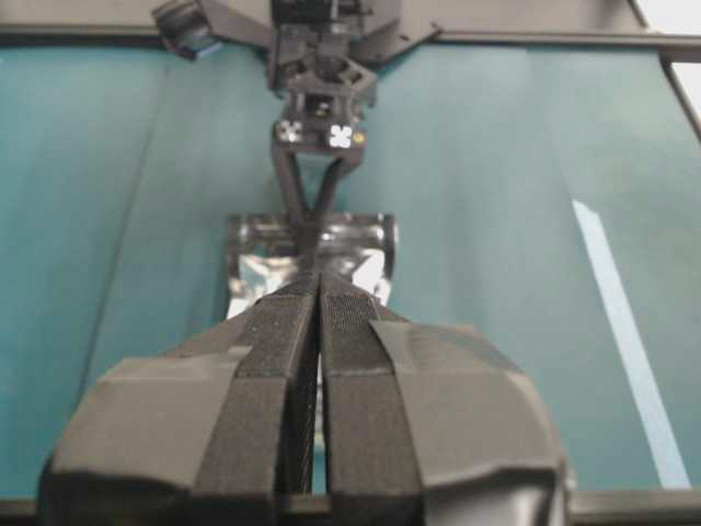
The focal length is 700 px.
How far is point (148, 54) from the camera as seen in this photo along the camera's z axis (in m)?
0.603

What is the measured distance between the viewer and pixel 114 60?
59.6cm

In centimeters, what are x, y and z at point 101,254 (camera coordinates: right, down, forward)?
(-14.6, -0.3, 43.1)

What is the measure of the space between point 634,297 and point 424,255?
4.91 inches

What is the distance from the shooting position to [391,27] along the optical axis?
628 millimetres

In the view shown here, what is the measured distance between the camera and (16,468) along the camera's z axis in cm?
32.7

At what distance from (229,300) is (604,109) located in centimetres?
33.8

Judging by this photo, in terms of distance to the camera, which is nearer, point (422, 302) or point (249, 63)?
point (422, 302)

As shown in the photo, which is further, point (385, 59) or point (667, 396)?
point (385, 59)

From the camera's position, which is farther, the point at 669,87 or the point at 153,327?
the point at 669,87

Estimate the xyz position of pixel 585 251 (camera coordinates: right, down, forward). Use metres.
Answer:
(0.154, -0.005, 0.432)

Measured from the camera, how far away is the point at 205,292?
40.7 centimetres

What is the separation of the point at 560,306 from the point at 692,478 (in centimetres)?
11.4

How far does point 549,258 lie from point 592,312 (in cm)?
4.6

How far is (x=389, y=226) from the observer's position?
16.99 inches

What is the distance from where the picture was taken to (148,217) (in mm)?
452

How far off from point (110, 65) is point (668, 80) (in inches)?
18.77

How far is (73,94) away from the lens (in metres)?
0.558

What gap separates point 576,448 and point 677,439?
0.051 metres

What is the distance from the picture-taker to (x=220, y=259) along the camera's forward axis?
16.78 inches

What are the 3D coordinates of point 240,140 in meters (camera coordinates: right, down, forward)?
(-0.072, -0.087, 0.512)
